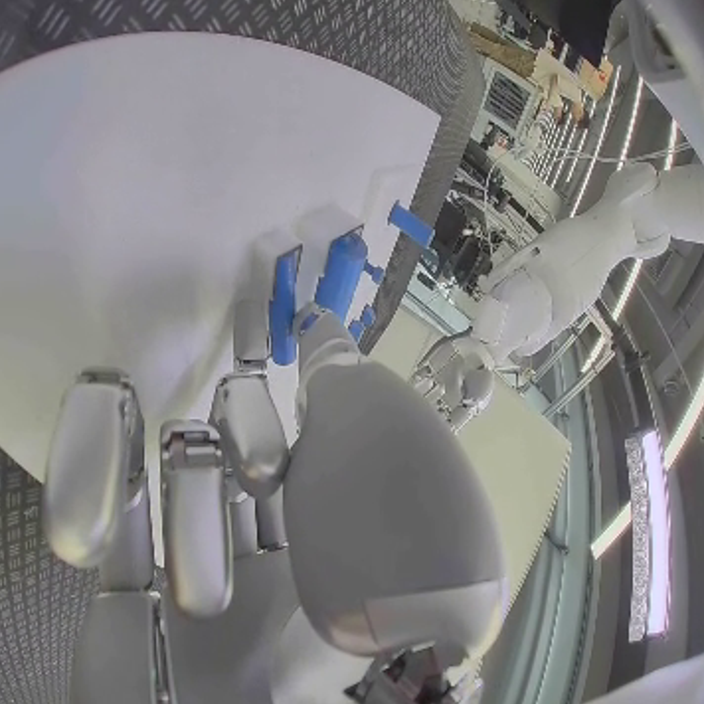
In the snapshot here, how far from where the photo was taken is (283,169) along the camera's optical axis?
0.103 meters

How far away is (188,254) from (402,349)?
1098mm

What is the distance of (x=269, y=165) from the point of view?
0.310 feet

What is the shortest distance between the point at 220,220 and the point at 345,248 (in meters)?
0.070

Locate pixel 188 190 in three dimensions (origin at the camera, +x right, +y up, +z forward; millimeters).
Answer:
(-48, 42, 68)

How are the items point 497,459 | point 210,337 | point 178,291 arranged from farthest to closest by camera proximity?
point 497,459 > point 210,337 > point 178,291

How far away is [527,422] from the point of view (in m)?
1.084

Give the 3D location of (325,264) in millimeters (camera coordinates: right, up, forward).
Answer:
(-14, 38, 143)

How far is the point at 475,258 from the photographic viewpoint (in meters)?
1.672

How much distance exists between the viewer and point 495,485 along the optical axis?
97.4 cm

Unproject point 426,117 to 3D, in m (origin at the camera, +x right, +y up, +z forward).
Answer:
(0.081, 0.187, 0.231)

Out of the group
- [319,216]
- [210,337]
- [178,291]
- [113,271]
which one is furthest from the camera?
[319,216]

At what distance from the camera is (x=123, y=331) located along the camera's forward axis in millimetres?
65

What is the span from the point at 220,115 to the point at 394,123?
0.152m

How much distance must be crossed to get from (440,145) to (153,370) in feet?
1.307

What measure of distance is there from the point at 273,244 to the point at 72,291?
3.29 inches

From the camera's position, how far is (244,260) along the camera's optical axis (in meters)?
0.107

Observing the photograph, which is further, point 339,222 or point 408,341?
point 408,341

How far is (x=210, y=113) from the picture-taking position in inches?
2.43

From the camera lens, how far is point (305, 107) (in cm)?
9.5

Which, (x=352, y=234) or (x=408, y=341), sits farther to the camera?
(x=408, y=341)

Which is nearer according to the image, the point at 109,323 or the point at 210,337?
the point at 109,323
